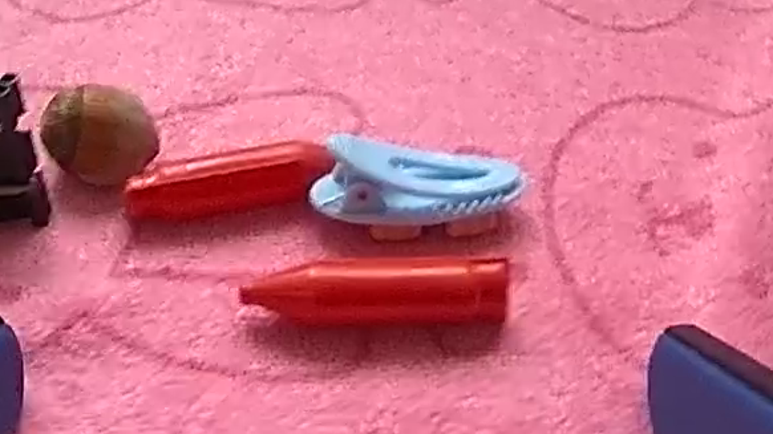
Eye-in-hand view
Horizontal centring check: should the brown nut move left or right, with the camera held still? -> right
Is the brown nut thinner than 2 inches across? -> yes
